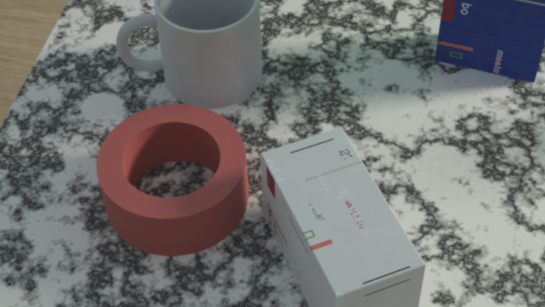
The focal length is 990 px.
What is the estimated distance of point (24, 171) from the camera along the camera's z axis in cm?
81.8

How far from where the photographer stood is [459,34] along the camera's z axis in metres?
0.858

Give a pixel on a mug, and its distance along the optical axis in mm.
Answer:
[203,54], 810 mm

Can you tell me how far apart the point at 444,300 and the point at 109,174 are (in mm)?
267

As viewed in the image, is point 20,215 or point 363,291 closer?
point 363,291

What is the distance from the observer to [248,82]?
0.856 meters

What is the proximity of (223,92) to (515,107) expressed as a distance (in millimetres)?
250

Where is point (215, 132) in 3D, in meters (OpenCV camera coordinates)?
(-0.045, -0.017, 0.777)

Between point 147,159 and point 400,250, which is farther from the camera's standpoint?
point 147,159

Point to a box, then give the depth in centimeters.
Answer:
(340,239), 67.3 centimeters

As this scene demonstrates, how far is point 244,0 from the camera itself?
0.859 metres

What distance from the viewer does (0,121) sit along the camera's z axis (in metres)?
2.005

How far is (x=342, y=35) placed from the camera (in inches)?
36.05

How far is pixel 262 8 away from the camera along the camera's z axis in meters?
0.943

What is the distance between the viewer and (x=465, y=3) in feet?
2.727

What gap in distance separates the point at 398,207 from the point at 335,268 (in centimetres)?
14.4

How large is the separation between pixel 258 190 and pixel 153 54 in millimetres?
187

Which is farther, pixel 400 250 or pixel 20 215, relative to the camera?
pixel 20 215

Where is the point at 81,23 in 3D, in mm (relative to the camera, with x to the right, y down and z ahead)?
(-180, -123, 935)
